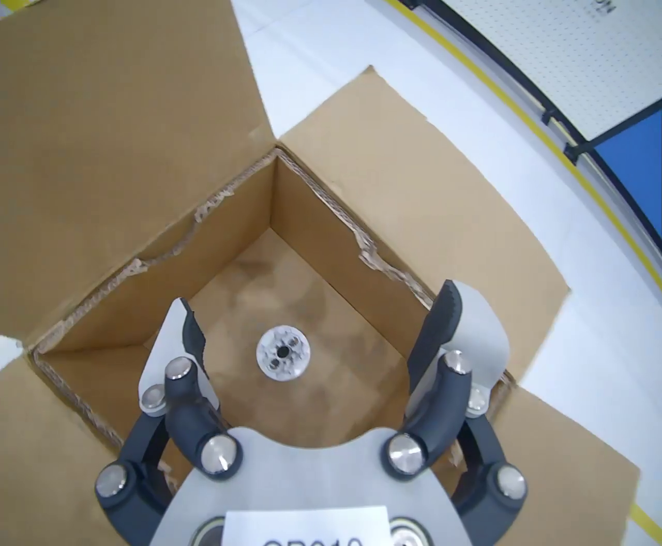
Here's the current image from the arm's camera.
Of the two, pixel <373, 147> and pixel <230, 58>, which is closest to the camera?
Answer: pixel <230, 58>
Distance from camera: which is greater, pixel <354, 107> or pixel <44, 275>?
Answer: pixel <354, 107>
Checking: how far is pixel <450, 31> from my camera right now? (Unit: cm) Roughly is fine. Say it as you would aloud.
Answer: one hundred forty-five centimetres
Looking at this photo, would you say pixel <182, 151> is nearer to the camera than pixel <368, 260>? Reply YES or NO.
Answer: YES
